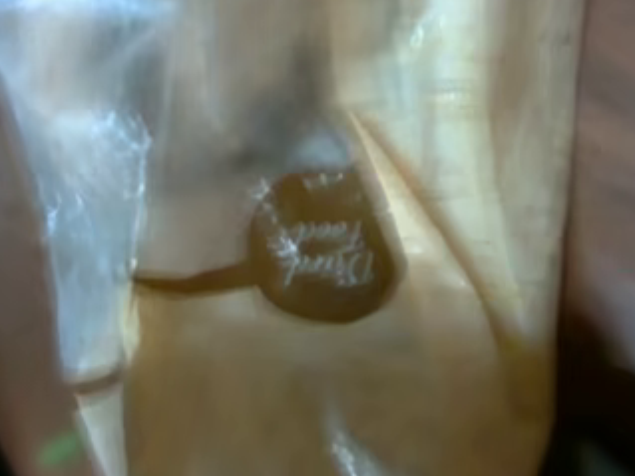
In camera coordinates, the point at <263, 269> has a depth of 5.0 in.
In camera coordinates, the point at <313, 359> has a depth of 4.8 in.
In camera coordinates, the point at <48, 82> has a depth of 7.1 in.
